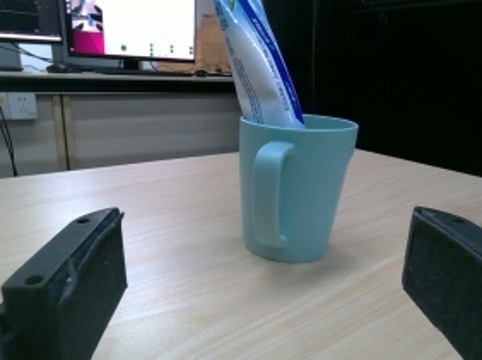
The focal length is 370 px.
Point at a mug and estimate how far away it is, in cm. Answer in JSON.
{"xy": [294, 157], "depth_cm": 24.0}
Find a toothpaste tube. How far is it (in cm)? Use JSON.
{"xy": [264, 82], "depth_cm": 25.3}
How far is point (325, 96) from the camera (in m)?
1.345
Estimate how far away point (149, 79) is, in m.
1.223
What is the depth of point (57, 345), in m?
0.066
